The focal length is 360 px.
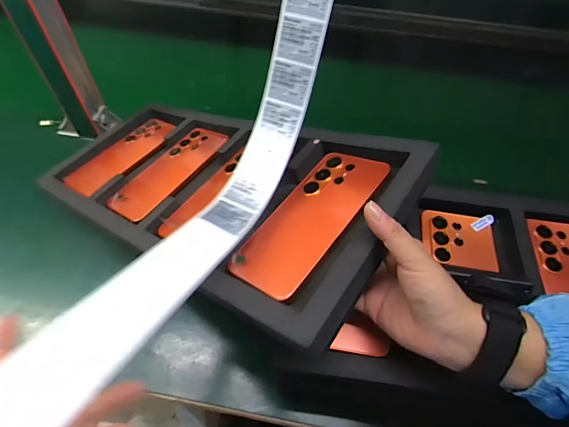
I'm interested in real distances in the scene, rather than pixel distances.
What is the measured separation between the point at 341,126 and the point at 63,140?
1128 millimetres

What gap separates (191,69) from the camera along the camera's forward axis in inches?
38.87

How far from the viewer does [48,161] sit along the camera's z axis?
578mm

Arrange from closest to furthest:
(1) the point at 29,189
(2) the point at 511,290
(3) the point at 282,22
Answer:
(2) the point at 511,290 < (3) the point at 282,22 < (1) the point at 29,189

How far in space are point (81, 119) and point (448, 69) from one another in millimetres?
972

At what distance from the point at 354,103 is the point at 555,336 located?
1358mm

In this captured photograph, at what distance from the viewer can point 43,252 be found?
489 millimetres

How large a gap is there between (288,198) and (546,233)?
294 mm

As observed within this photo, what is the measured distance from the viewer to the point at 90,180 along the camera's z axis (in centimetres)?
50.6

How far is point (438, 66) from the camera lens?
3.614 feet

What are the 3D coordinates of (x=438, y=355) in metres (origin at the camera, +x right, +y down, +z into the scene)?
(0.113, 0.104, 0.265)

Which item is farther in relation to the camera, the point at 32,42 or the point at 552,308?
the point at 32,42

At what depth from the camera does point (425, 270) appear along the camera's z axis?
25.6 centimetres

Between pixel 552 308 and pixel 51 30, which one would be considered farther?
pixel 51 30

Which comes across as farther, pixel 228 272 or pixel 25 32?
pixel 25 32

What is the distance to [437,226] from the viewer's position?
0.407 metres

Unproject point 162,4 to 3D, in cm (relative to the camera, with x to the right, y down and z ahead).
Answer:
(-28.9, -49.4, 86.7)

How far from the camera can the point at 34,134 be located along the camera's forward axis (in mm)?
593

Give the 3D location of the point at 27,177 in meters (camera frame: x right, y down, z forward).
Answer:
(-0.399, -0.055, 0.558)

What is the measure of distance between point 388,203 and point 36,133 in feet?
1.923

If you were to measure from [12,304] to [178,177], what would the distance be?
0.263 m

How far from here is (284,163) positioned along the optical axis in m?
0.349

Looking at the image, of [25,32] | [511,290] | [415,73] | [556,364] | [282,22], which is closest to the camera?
[556,364]
